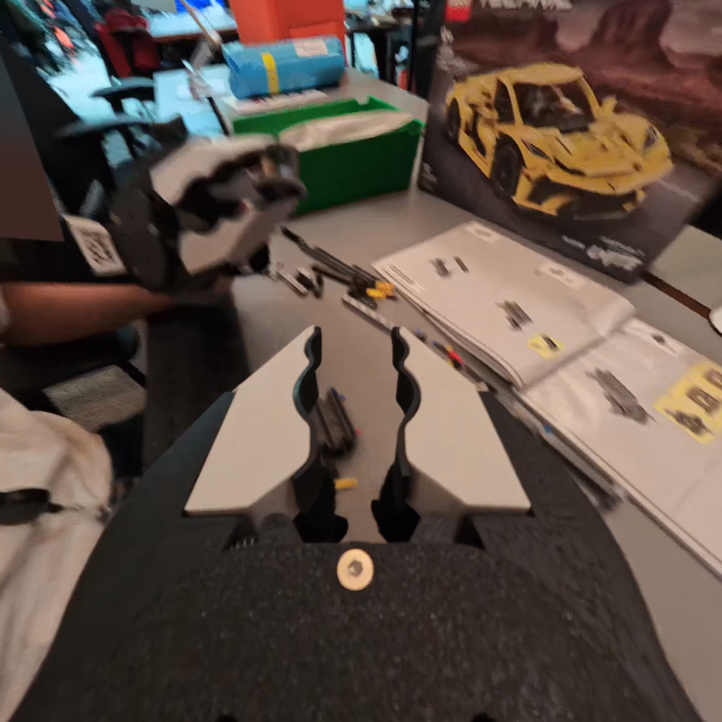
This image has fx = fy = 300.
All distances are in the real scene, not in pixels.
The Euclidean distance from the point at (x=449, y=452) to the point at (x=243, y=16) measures 1716 millimetres.
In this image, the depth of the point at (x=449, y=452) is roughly 74 millimetres.
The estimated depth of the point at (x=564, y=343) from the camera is 314 millimetres.
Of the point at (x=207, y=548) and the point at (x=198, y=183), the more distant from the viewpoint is the point at (x=198, y=183).
